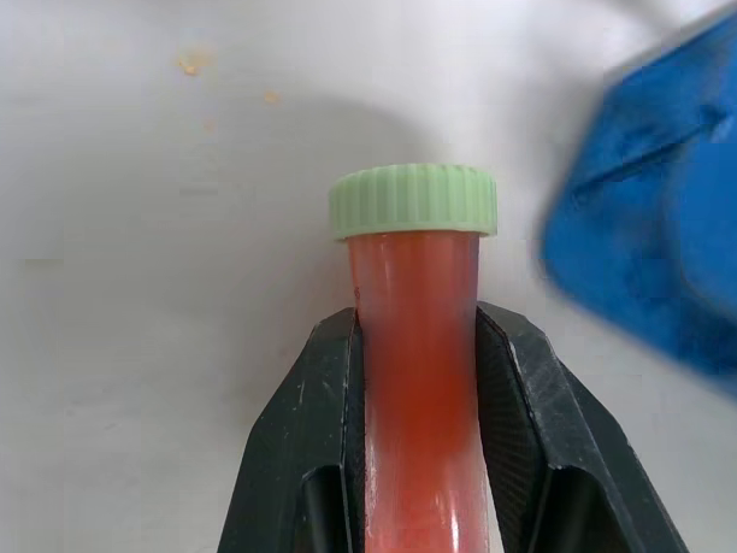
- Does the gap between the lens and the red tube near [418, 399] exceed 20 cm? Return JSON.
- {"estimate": false}
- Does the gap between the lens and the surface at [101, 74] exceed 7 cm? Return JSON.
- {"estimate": true}
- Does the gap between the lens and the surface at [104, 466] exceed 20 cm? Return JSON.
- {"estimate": false}
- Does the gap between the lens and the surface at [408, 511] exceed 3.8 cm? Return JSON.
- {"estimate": true}
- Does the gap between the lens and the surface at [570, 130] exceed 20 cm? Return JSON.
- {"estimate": false}
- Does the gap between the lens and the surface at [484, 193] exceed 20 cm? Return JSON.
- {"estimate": false}
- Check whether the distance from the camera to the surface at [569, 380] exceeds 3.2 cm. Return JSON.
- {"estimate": true}
